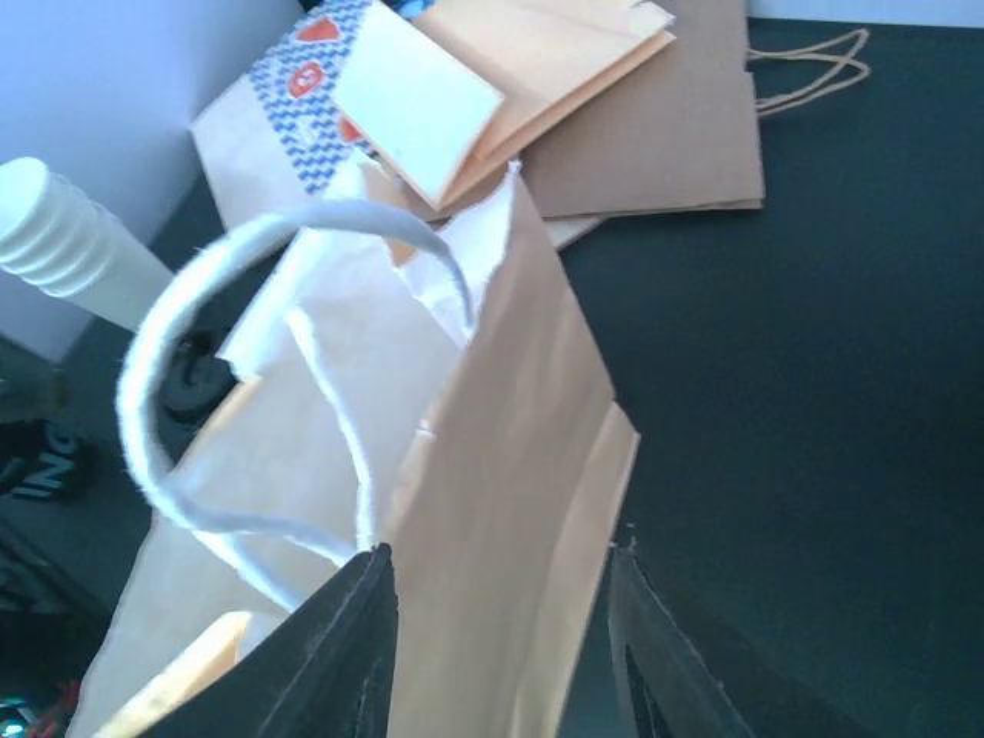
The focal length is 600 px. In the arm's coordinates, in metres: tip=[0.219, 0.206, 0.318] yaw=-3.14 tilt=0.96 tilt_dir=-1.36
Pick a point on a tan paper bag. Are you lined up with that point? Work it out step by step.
Tan paper bag: at (500, 442)
Going straight down, the gripper lands at: (645, 653)
Gap right in the image: about -0.035 m
Gap up in the image: about 0.070 m
Image right, in the arm's axes = (cos(yaw), sin(yaw)) = (cos(-3.14), sin(-3.14)) = (-1.000, -0.002)
Image up, in the arm's axes = (-sin(yaw), cos(yaw)) = (0.002, -1.000)
Move = gap right * image right + gap up * image up = -0.035 * (-1.000, -0.002) + 0.070 * (0.002, -1.000) = (0.035, -0.070) m
Goal = tip + move = (0.219, 0.206) + (0.035, -0.070) = (0.254, 0.136) m
Length of the move = sqrt(0.035^2 + (-0.070)^2) = 0.078 m
Lined up (within 0.02 m)? 0.078 >= 0.02, so no
